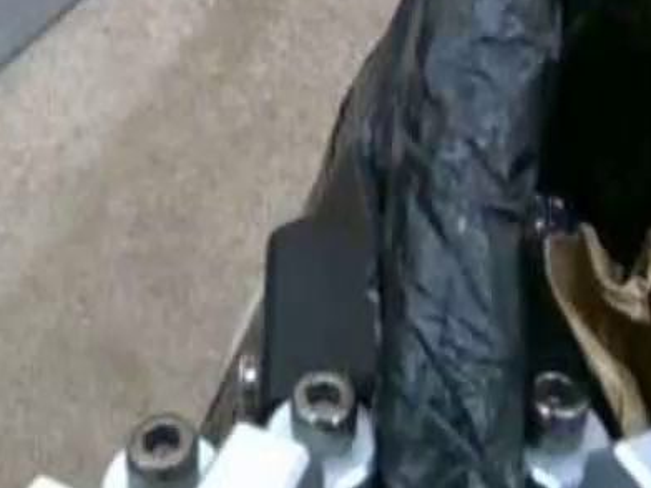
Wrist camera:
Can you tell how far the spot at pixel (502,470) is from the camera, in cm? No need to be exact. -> 9 centimetres.
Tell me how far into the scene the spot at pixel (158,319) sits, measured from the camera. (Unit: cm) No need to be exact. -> 49 centimetres.
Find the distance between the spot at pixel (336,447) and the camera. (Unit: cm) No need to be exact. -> 10 centimetres.
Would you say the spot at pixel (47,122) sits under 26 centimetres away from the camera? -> No.
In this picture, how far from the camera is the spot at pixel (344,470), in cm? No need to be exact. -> 9 centimetres.
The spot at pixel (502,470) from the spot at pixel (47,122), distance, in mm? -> 505 millimetres.
